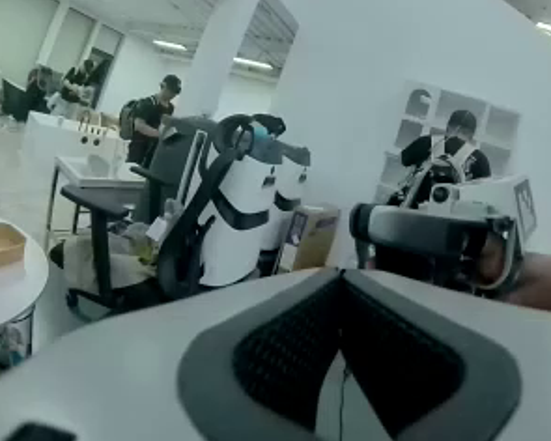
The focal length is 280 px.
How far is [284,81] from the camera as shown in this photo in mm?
2727

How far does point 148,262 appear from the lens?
117.4 cm

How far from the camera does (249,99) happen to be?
545.6cm

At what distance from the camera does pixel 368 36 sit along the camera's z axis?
87.90 inches

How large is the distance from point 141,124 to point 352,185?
206.9cm

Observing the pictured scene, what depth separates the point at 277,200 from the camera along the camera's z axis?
2192 mm

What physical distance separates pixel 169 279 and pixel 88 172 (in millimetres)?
1170

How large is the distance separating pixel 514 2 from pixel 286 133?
252.91 inches

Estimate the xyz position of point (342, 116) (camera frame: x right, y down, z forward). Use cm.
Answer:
(61.1, -95.0, 244.2)

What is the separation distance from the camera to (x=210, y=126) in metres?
1.472

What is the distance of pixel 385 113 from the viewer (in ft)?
7.371

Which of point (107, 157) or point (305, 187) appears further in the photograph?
point (305, 187)

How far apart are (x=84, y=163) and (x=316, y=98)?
81.14 inches

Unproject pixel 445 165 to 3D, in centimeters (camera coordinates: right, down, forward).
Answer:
(85.2, -24.4, 124.6)

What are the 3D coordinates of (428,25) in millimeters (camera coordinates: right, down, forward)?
(1409, -1788, 1953)

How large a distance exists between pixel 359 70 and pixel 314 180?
1.155 meters

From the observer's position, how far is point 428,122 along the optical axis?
191.6cm

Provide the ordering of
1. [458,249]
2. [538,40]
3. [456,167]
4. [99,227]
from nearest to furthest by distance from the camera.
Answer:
1. [458,249]
2. [99,227]
3. [456,167]
4. [538,40]

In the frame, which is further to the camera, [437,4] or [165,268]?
[437,4]

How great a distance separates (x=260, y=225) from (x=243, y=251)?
0.621ft

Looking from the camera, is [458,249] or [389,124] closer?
[458,249]

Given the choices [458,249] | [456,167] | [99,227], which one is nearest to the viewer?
[458,249]

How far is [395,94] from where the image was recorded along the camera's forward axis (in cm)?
218.9
